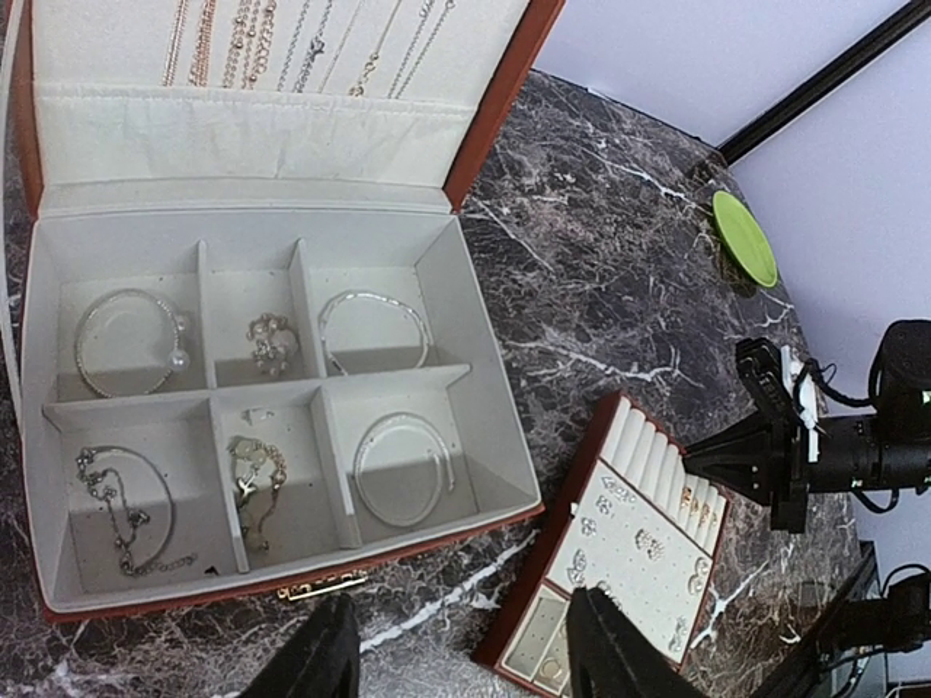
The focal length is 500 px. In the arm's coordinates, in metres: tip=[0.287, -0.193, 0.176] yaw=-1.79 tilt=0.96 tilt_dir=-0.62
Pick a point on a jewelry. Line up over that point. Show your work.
Jewelry: at (92, 454)
Where the gripper would land: (303, 583)
Offset right in the image ≈ -0.113 m
Offset up in the image ≈ 0.050 m
Image right, in the arm's axes = (cos(yaw), sin(yaw)) = (cos(-1.79), sin(-1.79)) = (-0.217, -0.976)
Image up, in the arm's axes = (-sin(yaw), cos(yaw)) = (0.976, -0.217)
Move = offset right × image right + offset up × image up = -0.113 × (-0.217, -0.976) + 0.050 × (0.976, -0.217) = (0.073, 0.099) m
New position = tip + move = (0.287, -0.193) + (0.073, 0.099) = (0.360, -0.094) m
Length of the move = √(0.073² + 0.099²) = 0.123 m
Lined up already (within 0.02 m)? 0.123 ≥ 0.02, so no
